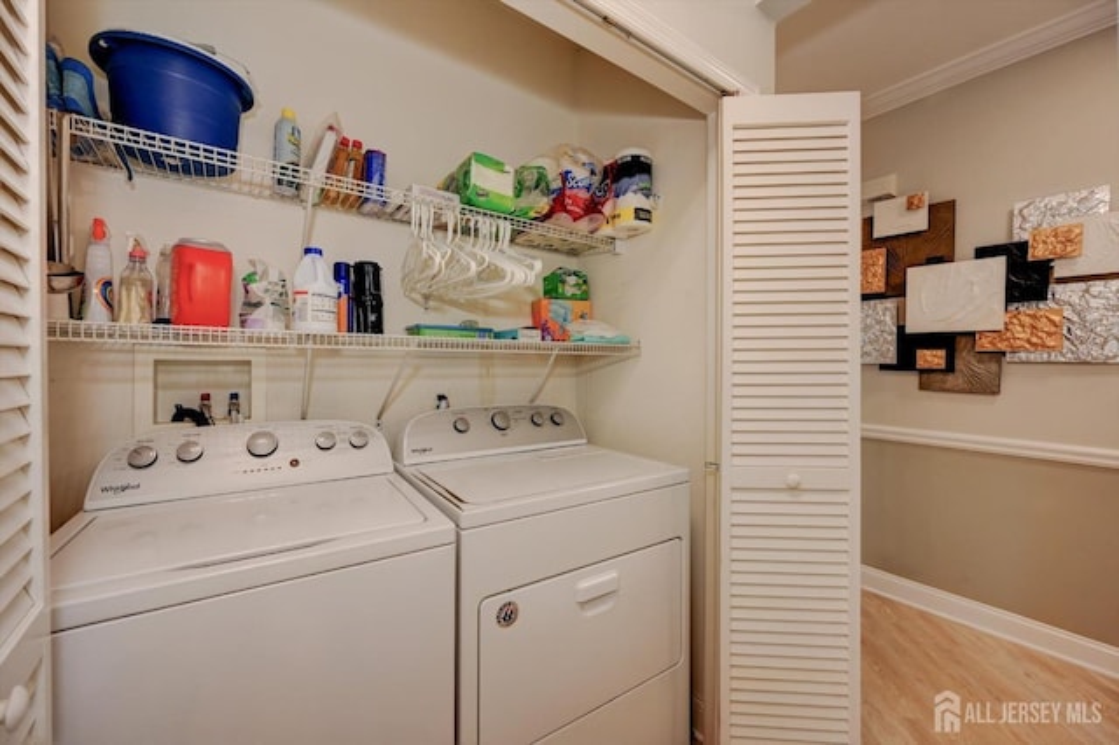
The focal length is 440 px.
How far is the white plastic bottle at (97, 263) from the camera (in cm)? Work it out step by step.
Opposite edges: (98, 217), (97, 323)
Physical size: about 25.1 cm
Apparent size = sqrt((98 - 97)^2 + (323 - 217)^2) = 106 px
Depth = focal length * physical size / apparent size = 440 * 25.1 / 106 = 104.2 cm
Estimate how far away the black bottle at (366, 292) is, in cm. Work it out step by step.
Opposite edges: (367, 260), (369, 333)
Physical size: about 24.1 cm
Apparent size = sqrt((369 - 367)^2 + (333 - 260)^2) = 73 px
Depth = focal length * physical size / apparent size = 440 * 24.1 / 73 = 145.3 cm
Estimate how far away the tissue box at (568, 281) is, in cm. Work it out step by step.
Opposite edges: (542, 283), (589, 283)
Physical size: about 21.1 cm
Apparent size = 589 - 542 = 47 px
Depth = focal length * physical size / apparent size = 440 * 21.1 / 47 = 197.5 cm
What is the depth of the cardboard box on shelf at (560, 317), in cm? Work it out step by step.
Opposite edges: (530, 317), (589, 317)
Physical size: about 24.8 cm
Apparent size = 589 - 530 = 59 px
Depth = focal length * physical size / apparent size = 440 * 24.8 / 59 = 184.9 cm
